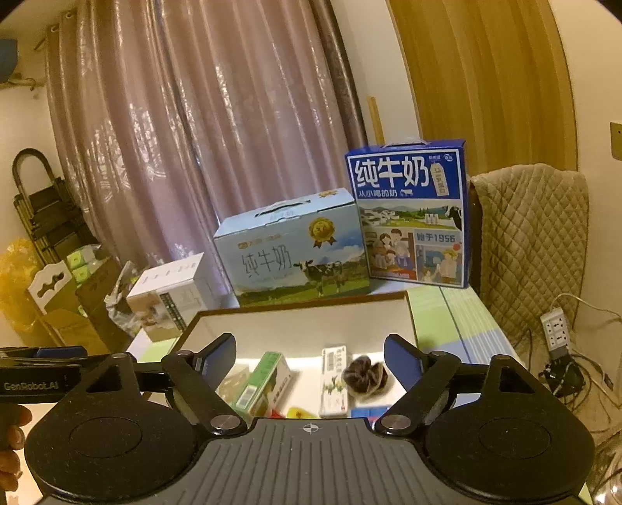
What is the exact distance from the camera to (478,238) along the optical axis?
0.58 metres

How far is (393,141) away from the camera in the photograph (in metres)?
0.76

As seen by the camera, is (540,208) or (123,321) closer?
(540,208)

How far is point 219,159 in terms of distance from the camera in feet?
4.53

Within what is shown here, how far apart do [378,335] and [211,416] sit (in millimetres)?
400

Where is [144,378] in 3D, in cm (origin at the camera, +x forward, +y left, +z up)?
(7.8, 5.4, -3.6)

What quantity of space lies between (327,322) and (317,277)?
15.4 cm

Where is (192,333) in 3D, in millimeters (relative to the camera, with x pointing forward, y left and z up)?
(443, 195, -104)

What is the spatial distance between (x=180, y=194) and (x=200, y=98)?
1.763 ft

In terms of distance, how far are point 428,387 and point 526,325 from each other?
2.739ft

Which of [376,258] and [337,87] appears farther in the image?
[337,87]

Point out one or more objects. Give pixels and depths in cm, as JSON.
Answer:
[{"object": "dark scrunchie", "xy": [365, 375], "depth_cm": 38.1}]

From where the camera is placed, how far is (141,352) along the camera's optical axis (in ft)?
1.94

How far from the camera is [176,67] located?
1100 mm

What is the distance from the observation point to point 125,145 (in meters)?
1.31

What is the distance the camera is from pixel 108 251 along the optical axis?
64.02 inches

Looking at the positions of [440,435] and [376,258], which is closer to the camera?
[440,435]

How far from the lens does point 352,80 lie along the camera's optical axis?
1.14 metres
